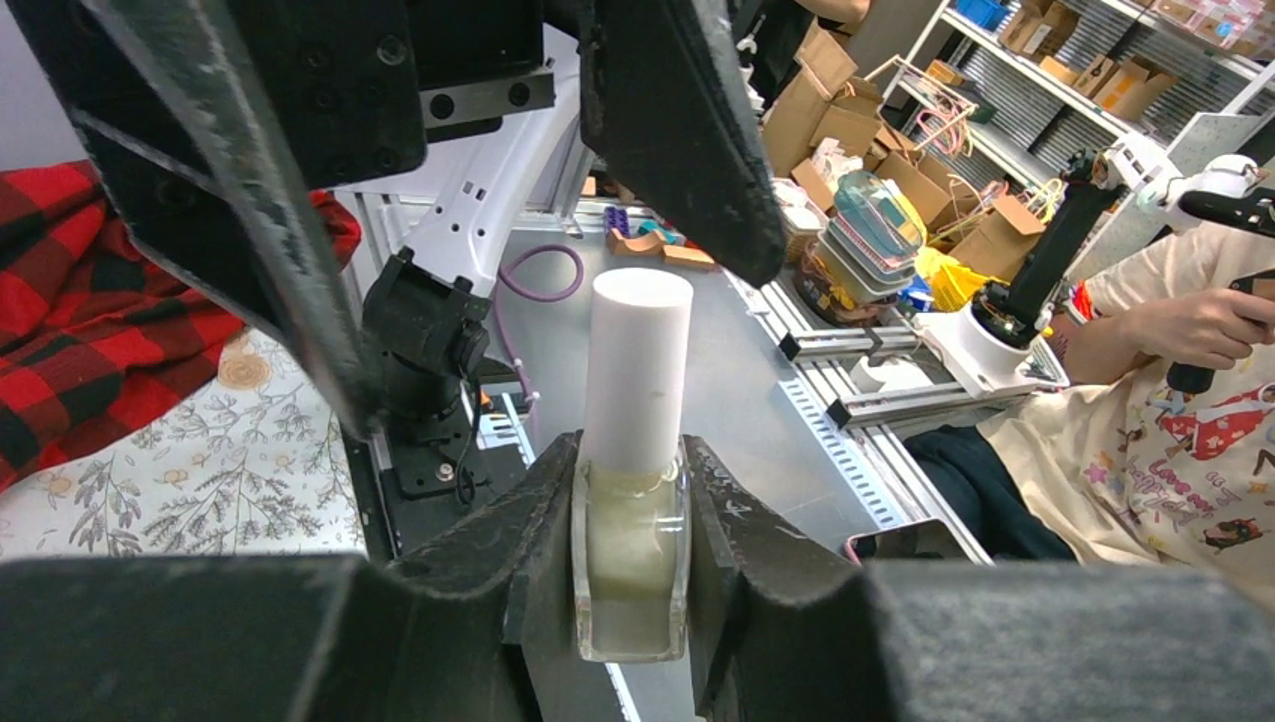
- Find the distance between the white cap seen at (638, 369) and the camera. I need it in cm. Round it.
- Roughly 10 cm.
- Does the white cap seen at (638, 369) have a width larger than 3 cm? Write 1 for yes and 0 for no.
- 0
